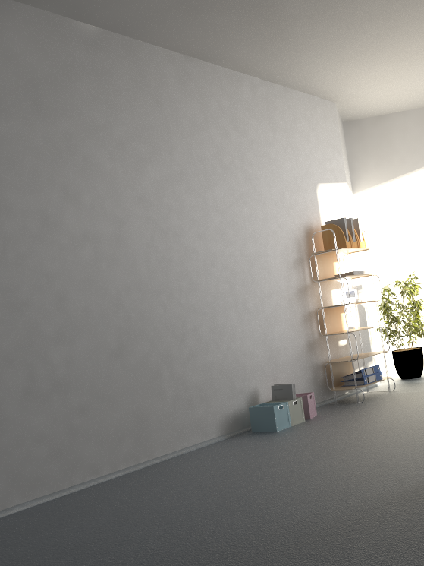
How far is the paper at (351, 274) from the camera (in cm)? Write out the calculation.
Endpoints: (334, 275), (372, 274)
Real size ~ 35.5 cm
Apparent size = sqrt((372 - 334)**2 + (275 - 274)**2) = 38 px
Focal length ~ 670 px
Depth = focal length * real size / apparent size = 670 * 35.5 / 38 = 625.9 cm
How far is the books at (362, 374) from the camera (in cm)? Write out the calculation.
Endpoints: (343, 382), (381, 372)
Real size ~ 36.5 cm
Apparent size = sqrt((381 - 343)**2 + (382 - 372)**2) = 39 px
Depth = focal length * real size / apparent size = 670 * 36.5 / 39 = 627.1 cm
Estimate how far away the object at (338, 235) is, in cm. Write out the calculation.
Endpoints: (323, 242), (354, 242)
Real size ~ 28.9 cm
Apparent size = 354 - 323 = 31 px
Depth = focal length * real size / apparent size = 670 * 28.9 / 31 = 624.6 cm
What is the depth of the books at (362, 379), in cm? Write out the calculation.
Endpoints: (343, 379), (382, 377)
Real size ~ 36.4 cm
Apparent size = sqrt((382 - 343)**2 + (379 - 377)**2) = 39 px
Depth = focal length * real size / apparent size = 670 * 36.4 / 39 = 625.3 cm
